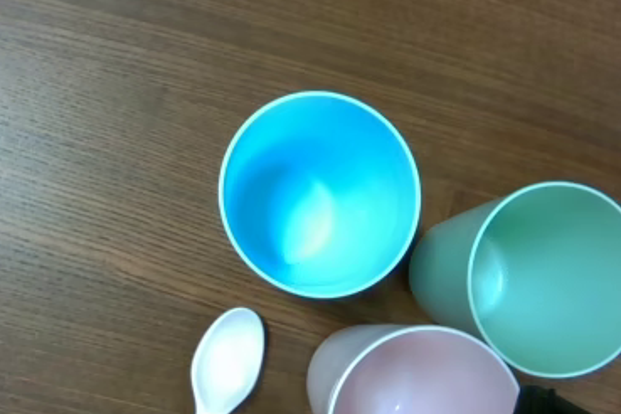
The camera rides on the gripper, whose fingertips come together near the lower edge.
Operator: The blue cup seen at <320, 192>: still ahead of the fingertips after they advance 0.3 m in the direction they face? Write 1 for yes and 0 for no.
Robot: 0
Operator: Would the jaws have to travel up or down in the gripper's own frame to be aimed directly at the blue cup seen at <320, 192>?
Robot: Shift down.
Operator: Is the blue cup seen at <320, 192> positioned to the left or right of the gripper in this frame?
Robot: I'm going with right.
